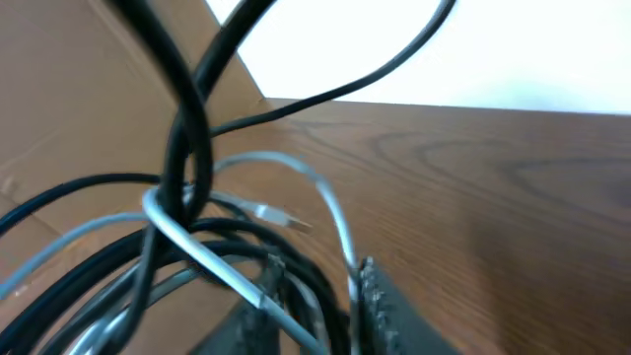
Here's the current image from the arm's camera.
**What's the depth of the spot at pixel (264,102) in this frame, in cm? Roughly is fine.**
The z-distance from the camera to the spot at pixel (264,102) is 89 cm.

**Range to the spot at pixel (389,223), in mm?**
The spot at pixel (389,223) is at a depth of 359 mm.

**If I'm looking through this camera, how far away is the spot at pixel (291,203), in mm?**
From the lens, the spot at pixel (291,203) is about 472 mm away.

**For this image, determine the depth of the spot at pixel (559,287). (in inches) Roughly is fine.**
The camera is separated from the spot at pixel (559,287) by 9 in.

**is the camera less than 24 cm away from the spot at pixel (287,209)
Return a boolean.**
False

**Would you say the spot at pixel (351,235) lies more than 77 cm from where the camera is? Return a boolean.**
False

